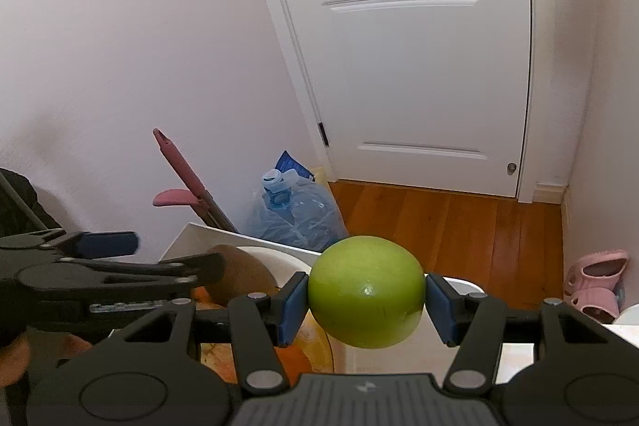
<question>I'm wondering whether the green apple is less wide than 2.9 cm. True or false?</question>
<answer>False</answer>
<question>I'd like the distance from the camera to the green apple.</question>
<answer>11.4 cm</answer>
